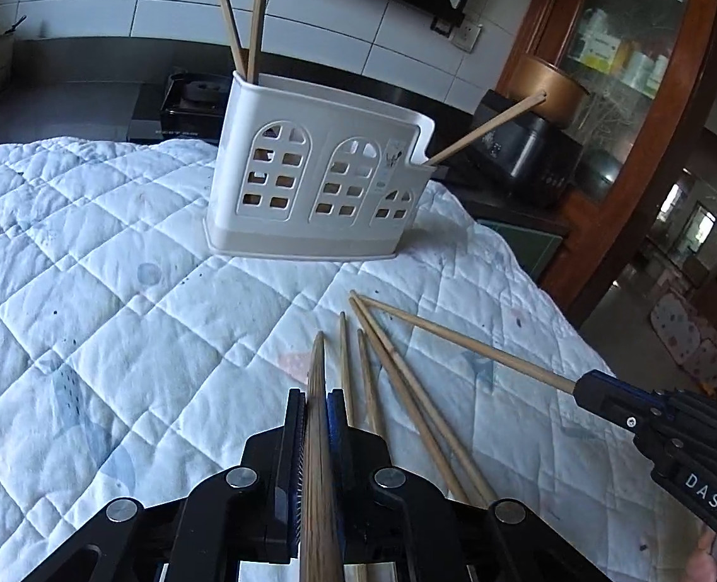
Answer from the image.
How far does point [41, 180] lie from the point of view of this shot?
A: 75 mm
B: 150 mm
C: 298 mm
C
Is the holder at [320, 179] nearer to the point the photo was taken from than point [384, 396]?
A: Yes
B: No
B
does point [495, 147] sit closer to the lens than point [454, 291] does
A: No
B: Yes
A
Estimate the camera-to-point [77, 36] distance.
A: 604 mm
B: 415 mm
A
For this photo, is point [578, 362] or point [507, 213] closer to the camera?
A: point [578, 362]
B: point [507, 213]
A
